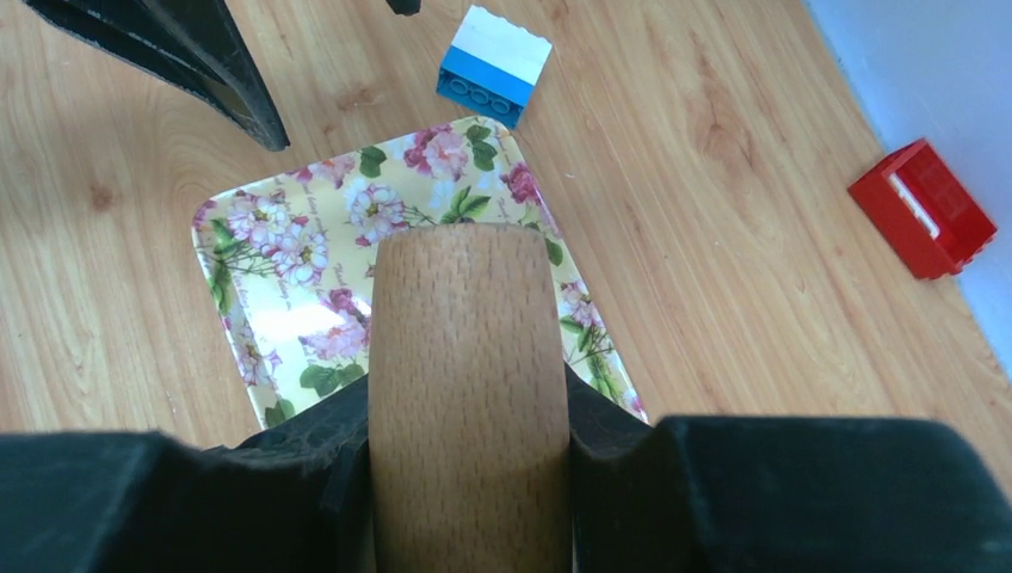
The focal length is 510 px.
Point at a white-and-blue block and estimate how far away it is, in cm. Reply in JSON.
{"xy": [497, 56], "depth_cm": 35.3}
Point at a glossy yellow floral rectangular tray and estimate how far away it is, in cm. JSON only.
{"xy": [289, 232], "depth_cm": 32.4}
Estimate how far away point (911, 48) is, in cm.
42.8
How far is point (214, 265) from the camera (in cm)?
30.1
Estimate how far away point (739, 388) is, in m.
0.370
